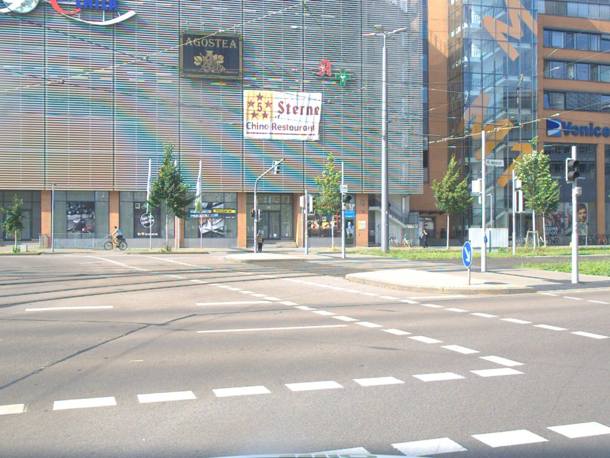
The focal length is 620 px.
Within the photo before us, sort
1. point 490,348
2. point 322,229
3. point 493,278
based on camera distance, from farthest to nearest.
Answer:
point 322,229, point 493,278, point 490,348

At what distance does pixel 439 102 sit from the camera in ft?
208

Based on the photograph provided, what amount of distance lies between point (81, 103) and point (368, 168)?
2510cm

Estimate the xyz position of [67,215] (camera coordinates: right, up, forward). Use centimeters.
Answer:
(-1957, 104, 5047)

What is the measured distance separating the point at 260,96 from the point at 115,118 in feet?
40.4

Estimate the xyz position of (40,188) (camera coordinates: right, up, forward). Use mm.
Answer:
(-21440, 3138, 49584)

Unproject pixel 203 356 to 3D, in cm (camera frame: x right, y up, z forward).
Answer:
(-114, -137, 694)

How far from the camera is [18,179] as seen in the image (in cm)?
4914

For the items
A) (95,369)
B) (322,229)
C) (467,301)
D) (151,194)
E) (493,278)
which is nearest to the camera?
(95,369)

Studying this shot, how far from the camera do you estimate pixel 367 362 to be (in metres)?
6.80

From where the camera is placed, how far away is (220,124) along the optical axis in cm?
5268

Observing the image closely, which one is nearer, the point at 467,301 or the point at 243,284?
the point at 467,301

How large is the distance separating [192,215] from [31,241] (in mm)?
13406

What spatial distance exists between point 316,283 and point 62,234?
40.2m

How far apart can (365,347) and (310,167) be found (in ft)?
155

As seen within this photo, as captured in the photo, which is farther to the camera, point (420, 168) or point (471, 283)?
point (420, 168)

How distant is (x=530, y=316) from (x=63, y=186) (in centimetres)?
4616

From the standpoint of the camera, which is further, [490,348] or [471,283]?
[471,283]

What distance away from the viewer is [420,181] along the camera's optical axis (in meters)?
56.4

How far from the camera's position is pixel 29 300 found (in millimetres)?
12049

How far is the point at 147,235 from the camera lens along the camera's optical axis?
170 ft

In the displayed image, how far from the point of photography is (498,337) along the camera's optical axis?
8.45 meters

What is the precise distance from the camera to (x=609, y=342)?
8.21 m
